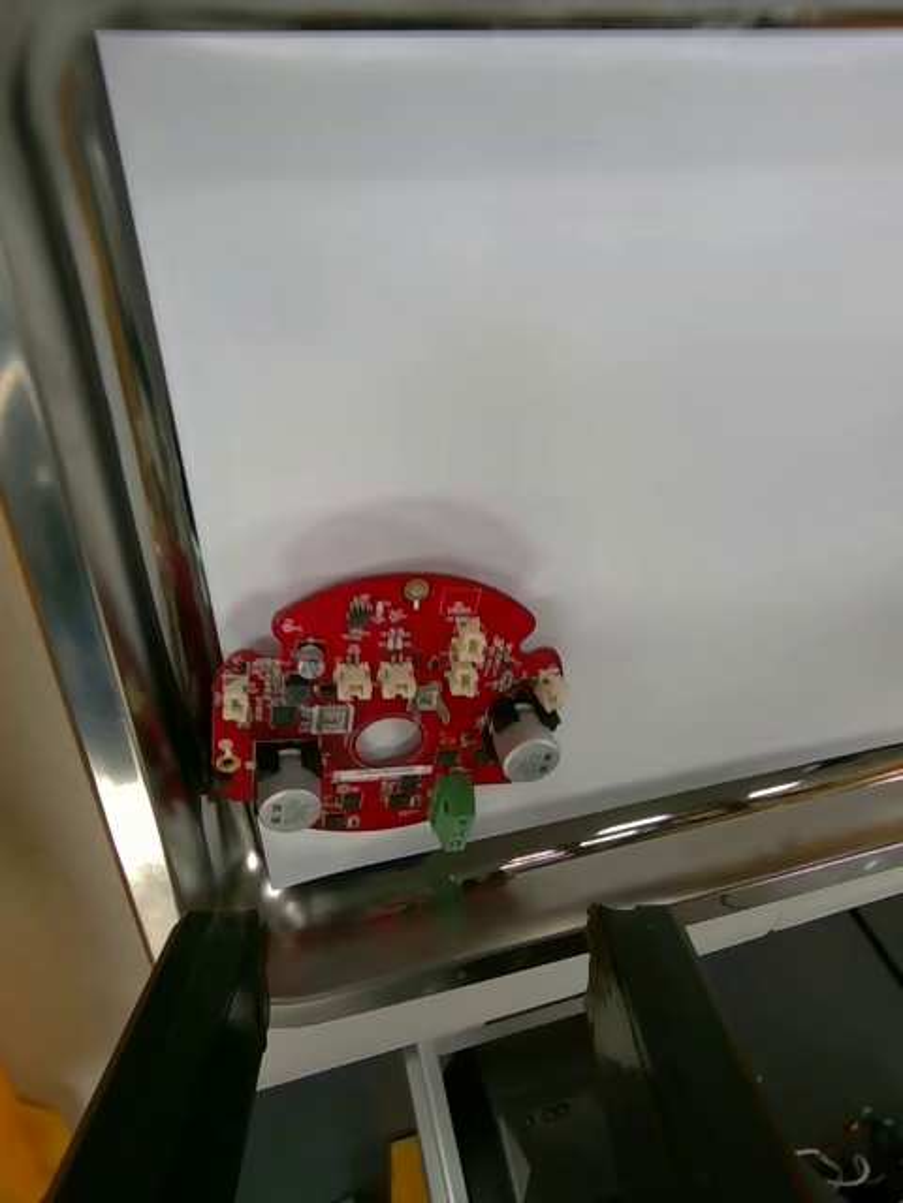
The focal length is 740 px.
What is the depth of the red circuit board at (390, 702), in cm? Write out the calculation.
True size ≈ 7.2 cm
Opposite edges: (215, 702), (495, 702)
Size in the image = 495 − 215 = 280 px
Depth = focal length × true size / size in the image = 740 × 7.2 / 280 = 19.0 cm
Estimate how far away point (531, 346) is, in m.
0.174
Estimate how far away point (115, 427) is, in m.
0.149
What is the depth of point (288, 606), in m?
0.169
